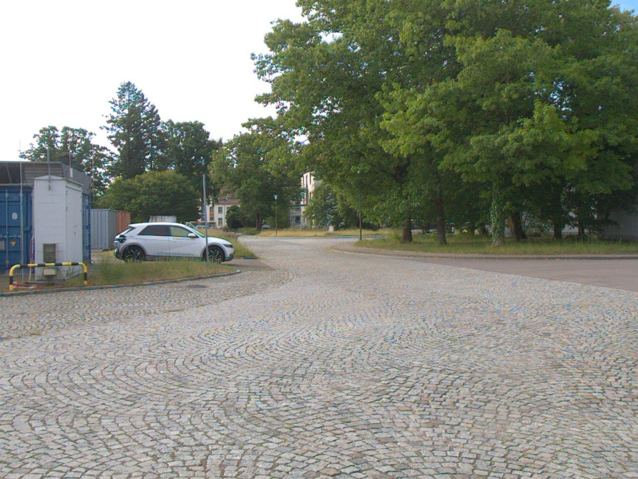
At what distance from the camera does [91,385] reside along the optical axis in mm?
7271

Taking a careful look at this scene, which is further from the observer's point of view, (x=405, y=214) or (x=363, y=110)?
(x=405, y=214)

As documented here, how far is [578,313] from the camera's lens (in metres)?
12.5

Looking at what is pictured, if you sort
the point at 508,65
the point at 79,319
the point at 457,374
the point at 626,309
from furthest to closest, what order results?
the point at 508,65 > the point at 79,319 > the point at 626,309 > the point at 457,374

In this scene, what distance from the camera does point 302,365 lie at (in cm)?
819

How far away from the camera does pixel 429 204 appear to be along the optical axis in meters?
41.6

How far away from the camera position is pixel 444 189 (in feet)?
129

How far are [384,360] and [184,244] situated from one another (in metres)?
20.8

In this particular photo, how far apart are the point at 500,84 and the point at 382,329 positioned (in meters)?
24.7

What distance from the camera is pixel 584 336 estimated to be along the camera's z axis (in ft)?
33.9

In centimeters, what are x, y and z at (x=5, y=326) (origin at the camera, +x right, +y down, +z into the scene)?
(-546, 144, 1299)

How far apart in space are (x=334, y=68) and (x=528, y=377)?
105 feet

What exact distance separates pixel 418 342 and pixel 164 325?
14.3 feet

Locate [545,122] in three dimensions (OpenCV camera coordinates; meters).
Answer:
(8.86, -4.38, 29.46)

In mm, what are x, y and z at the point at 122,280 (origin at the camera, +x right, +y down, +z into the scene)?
(-5297, 1038, 20145)

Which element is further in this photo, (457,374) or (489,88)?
(489,88)

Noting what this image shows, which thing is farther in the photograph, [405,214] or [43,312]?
[405,214]

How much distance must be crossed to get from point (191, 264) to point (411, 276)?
24.1 ft

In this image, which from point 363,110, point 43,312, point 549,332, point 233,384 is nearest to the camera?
point 233,384

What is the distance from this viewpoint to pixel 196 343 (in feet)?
31.4

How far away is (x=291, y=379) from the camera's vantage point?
7.53m

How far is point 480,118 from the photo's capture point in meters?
35.9

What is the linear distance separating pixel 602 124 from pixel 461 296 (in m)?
25.5
